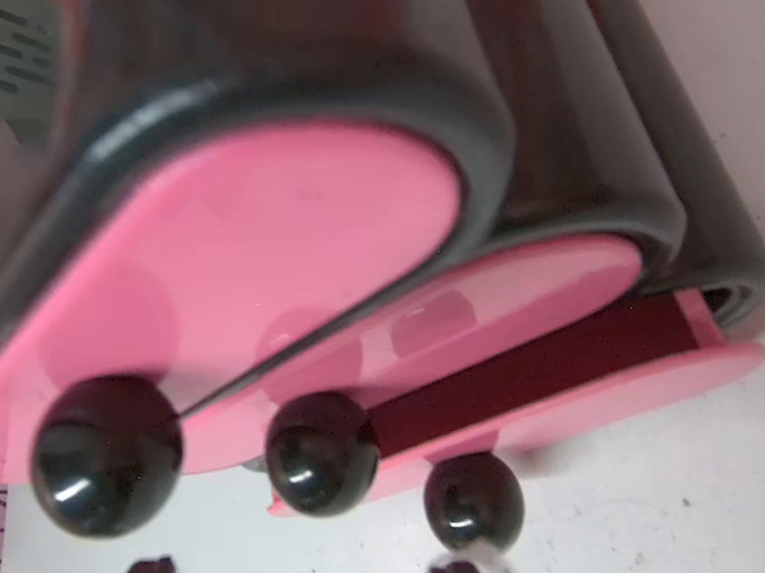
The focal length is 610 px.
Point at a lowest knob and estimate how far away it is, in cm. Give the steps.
Location: (471, 498)
Edges: (424, 501), (523, 501)
Apparent size = 523 − 424 = 99 px
Physical size ≈ 2.9 cm
Depth = focal length × physical size / apparent size = 610 × 2.9 / 99 = 17.9 cm
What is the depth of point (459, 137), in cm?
7.8
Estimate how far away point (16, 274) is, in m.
0.10
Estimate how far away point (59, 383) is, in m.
0.13
